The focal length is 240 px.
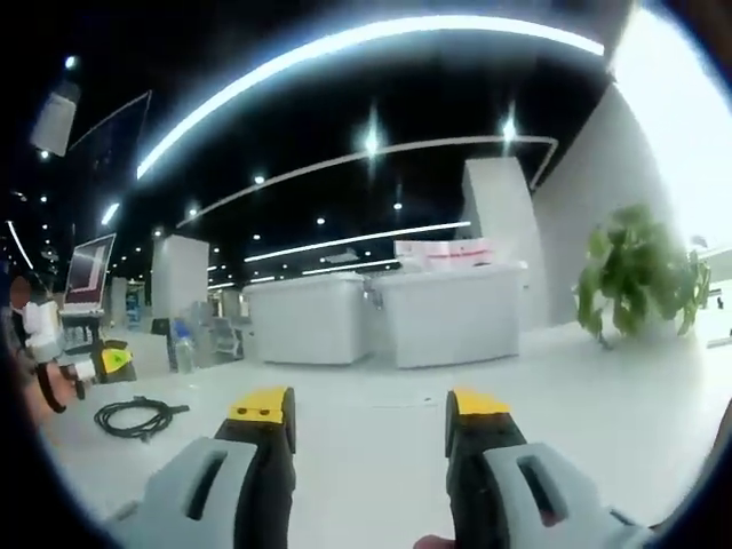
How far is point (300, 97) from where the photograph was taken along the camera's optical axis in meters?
1.847

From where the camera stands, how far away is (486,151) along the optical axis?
266.6 centimetres

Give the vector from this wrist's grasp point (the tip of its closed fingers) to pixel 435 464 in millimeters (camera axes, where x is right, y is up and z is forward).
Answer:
(48, -138, 58)

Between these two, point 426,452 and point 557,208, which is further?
point 557,208

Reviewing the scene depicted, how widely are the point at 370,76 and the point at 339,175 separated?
1730 millimetres

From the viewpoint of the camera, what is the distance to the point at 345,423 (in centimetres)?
30.7

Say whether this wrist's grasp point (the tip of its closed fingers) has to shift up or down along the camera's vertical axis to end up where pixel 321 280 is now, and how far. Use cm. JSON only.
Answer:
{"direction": "up", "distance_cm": 4.0}

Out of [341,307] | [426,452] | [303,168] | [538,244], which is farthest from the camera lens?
[303,168]

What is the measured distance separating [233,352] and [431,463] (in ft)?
11.026

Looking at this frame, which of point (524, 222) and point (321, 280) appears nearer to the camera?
point (321, 280)

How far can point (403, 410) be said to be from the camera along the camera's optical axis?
0.344 metres

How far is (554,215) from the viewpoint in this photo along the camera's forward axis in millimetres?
2936

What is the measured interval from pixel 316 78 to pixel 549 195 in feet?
11.830

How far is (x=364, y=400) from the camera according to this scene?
0.401 m

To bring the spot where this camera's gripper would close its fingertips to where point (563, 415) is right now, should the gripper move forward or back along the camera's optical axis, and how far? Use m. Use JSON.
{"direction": "forward", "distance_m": 0.072}

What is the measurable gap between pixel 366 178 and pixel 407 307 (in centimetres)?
319.5

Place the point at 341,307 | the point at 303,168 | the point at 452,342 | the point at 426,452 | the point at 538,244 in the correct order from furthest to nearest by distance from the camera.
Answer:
1. the point at 303,168
2. the point at 538,244
3. the point at 341,307
4. the point at 452,342
5. the point at 426,452

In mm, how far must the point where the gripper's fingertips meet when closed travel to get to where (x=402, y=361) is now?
497

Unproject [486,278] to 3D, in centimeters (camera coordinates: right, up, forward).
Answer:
(26.4, -0.8, 54.2)

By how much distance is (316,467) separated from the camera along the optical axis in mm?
193

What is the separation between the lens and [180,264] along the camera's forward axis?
3.565 m

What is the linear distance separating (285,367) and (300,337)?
0.115 m

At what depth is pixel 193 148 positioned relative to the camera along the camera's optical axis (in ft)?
6.818

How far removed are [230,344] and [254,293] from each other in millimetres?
2718

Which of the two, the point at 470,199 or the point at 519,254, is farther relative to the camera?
the point at 470,199

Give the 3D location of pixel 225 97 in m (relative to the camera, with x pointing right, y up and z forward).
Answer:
(-1.286, 1.512, 1.332)

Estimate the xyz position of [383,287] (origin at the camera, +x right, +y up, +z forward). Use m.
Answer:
(0.017, -0.030, 0.597)
